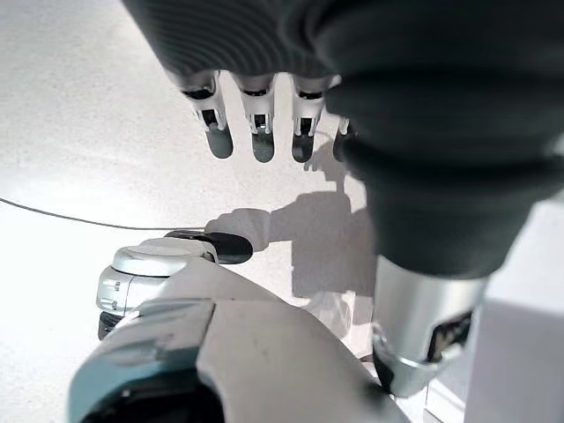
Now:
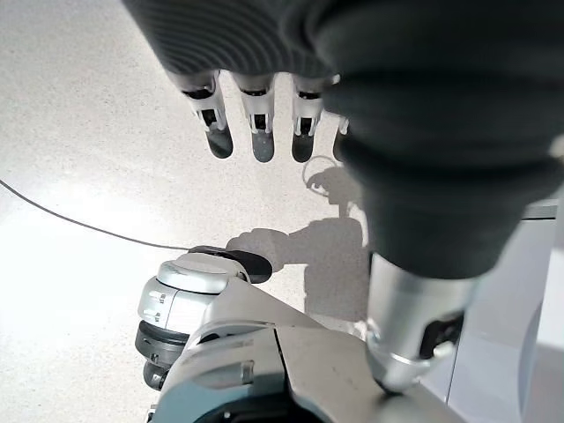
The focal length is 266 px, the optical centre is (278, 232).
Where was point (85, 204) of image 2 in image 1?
[48, 196]
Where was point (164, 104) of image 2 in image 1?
[119, 82]
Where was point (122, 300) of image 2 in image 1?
hidden
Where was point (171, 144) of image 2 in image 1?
[132, 125]
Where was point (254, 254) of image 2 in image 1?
[233, 234]
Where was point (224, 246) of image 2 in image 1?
[202, 229]
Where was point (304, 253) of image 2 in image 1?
[285, 229]
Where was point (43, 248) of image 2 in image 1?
[10, 246]
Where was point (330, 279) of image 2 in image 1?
[313, 253]
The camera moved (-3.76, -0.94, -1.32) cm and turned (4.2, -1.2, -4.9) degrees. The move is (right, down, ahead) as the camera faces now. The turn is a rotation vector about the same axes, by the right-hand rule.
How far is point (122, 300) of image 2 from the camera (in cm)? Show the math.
In image 1: hidden, so can't triangulate
Depth ≈ 57.6 cm
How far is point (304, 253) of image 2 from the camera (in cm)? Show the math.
In image 1: (285, 229)
Lens distortion: small
With the camera's turn undone = (285, 229) rotated by (-4.2, 1.2, 4.9) degrees = (290, 249)
Shift in x = 290 - 304 = -14 px
Pixels from centre = 290 - 278 = 12 px
Depth = (focal length * move right - pixels from centre * move ahead) / shift = (266 * (-3.76) - 12 * (-1.32)) / (-14) = (-1000.16 - (-15.84)) / (-14) = -984.32 / (-14) = 70.3 cm
